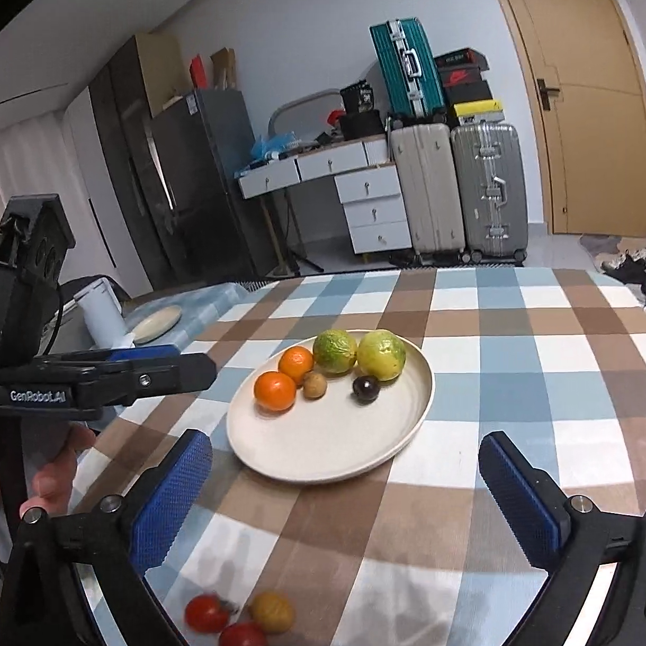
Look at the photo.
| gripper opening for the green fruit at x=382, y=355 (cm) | 5 |
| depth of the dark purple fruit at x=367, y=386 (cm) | 28 |
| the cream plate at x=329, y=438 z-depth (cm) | 27 |
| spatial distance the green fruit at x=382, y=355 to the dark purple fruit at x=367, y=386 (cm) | 3 |
